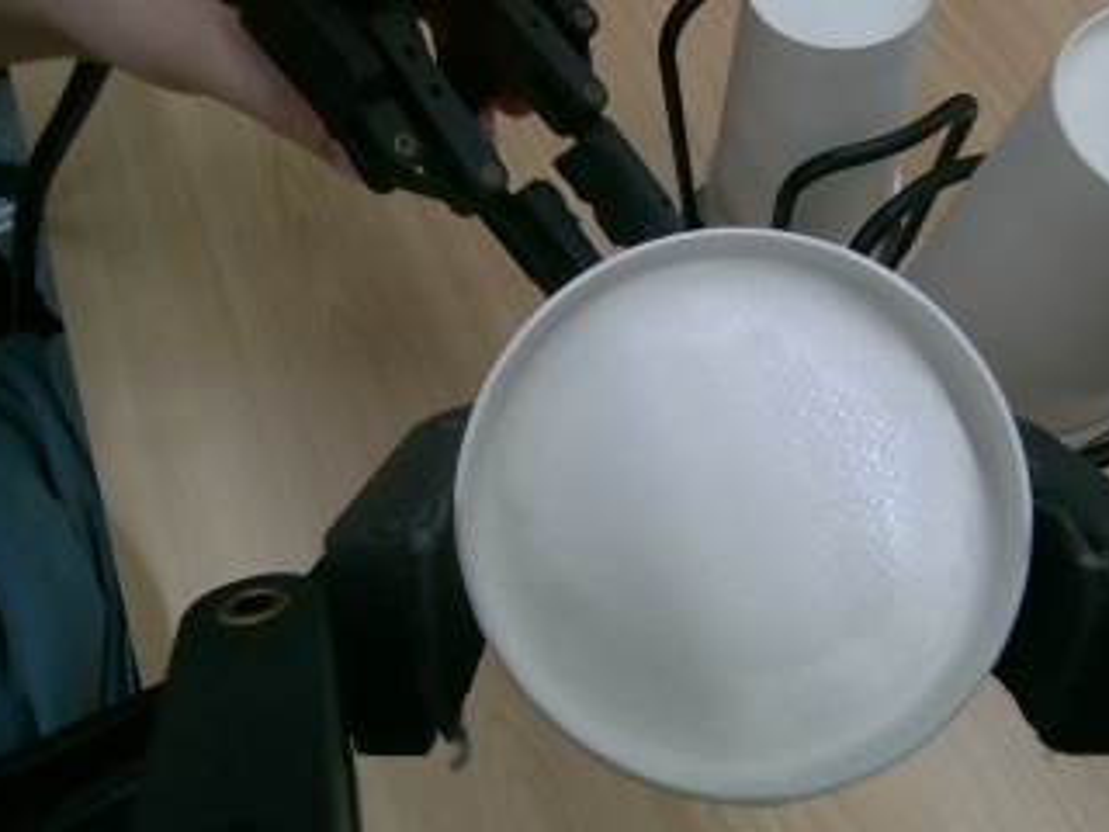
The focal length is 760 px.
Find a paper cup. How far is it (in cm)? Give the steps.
Pixel: (743, 494)
Edge pixels: (540, 312), (947, 718)
Span in the image = √((947 − 540)² + (718 − 312)²) = 575 px
True span ≈ 5.7 cm
Distance = focal length × true span / span in the image = 760 × 5.7 / 575 = 7.5 cm
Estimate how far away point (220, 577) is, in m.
0.319
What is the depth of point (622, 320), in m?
0.081
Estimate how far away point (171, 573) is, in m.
0.321
